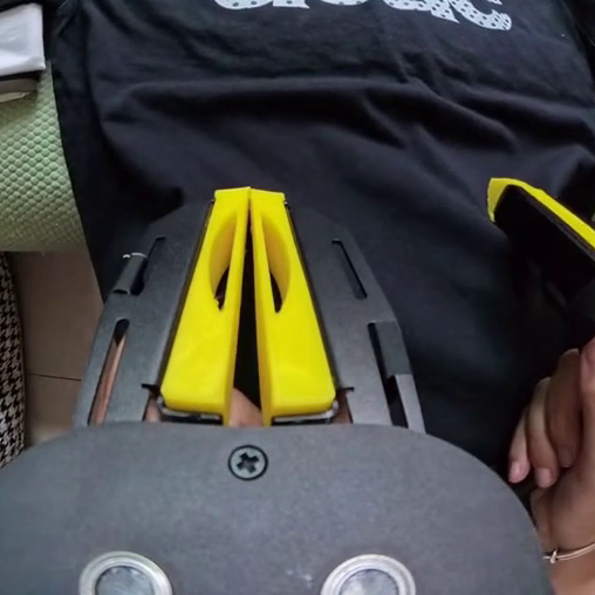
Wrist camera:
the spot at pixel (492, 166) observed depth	20 centimeters.
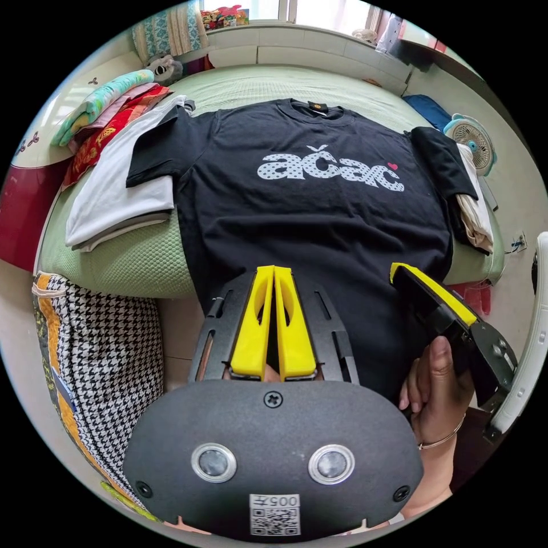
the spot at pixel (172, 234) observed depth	20 centimeters.
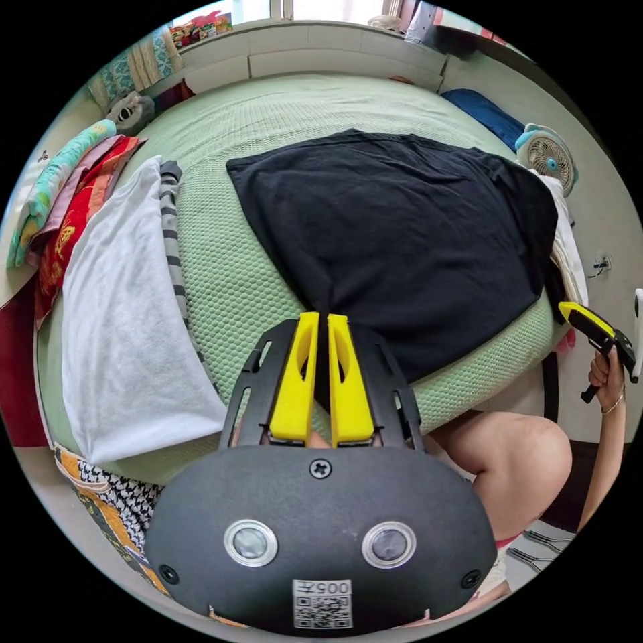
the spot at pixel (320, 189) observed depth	20 centimeters.
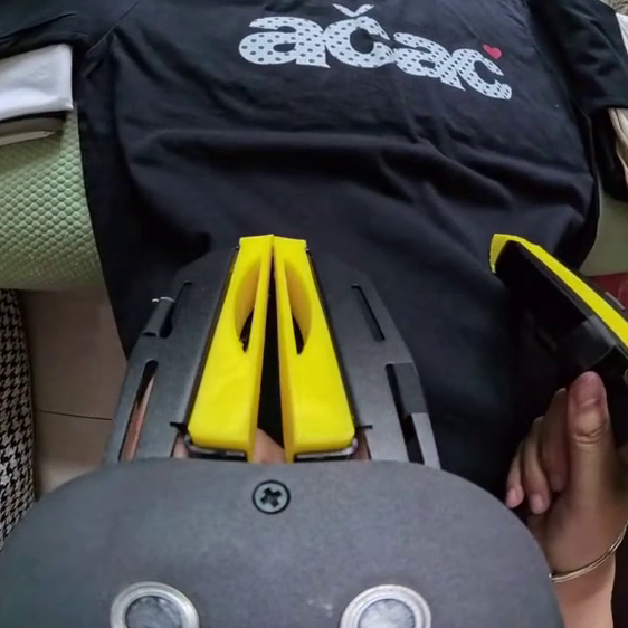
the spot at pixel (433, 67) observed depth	21 centimeters.
